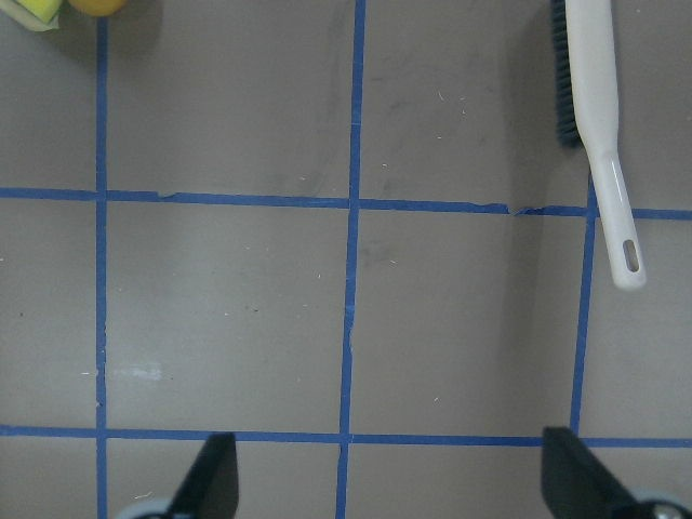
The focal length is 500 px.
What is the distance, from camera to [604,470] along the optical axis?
0.119m

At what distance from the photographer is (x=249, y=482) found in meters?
0.514

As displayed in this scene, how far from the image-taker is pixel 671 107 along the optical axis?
19.40 inches

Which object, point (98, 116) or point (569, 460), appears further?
point (98, 116)

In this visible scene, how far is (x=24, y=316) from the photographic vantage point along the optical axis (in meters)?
0.491

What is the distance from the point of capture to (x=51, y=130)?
0.477 m

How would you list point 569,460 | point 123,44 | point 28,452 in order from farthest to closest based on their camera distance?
point 28,452
point 123,44
point 569,460

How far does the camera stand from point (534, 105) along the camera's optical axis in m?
0.489

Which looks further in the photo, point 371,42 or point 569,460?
point 371,42

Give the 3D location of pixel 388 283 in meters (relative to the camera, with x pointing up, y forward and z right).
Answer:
(-0.022, 0.500, 0.041)

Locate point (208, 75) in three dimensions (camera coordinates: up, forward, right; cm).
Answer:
(17.7, 47.7, -13.2)

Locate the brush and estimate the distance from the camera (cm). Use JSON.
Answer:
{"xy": [600, 120], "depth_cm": 43.4}

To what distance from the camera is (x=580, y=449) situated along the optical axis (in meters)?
0.129

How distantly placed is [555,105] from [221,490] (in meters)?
0.479

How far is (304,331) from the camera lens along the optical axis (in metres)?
0.501

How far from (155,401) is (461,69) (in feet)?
1.460

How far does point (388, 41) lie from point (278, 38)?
10.5cm

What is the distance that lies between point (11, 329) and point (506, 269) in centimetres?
49.4
